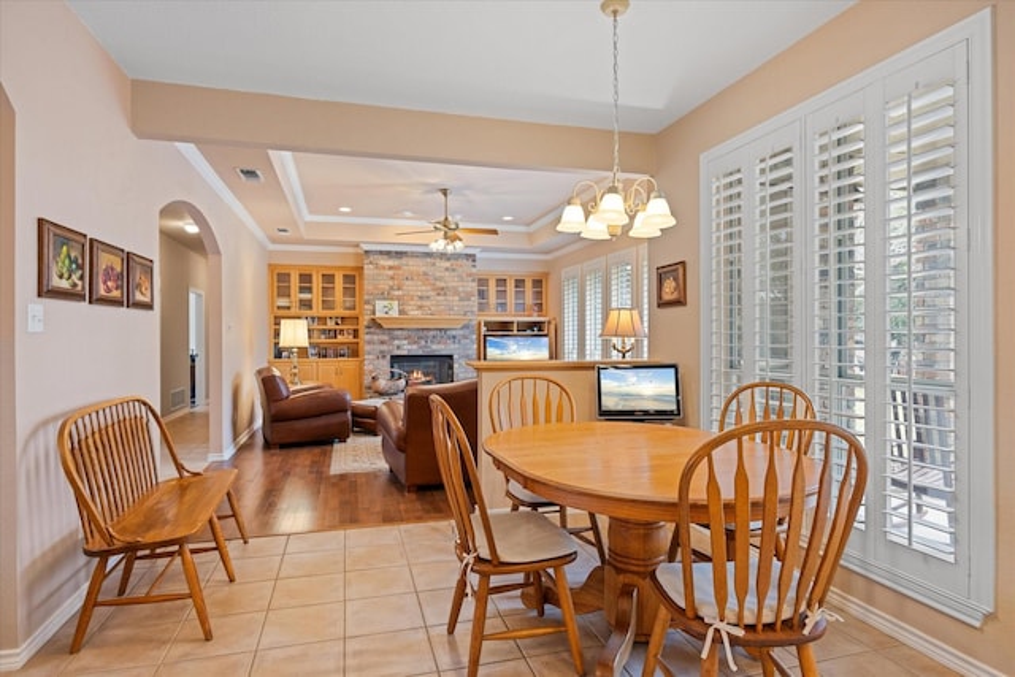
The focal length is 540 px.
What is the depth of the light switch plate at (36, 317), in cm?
213.1
